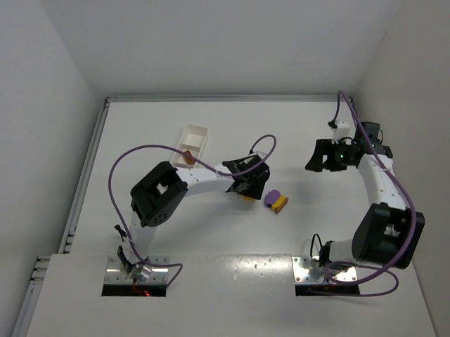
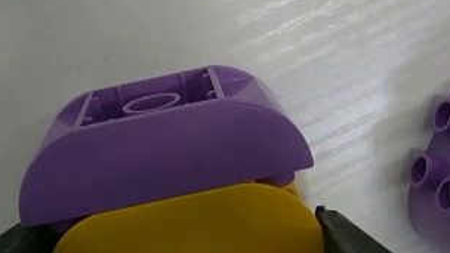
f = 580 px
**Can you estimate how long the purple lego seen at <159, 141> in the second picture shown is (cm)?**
5.4 centimeters

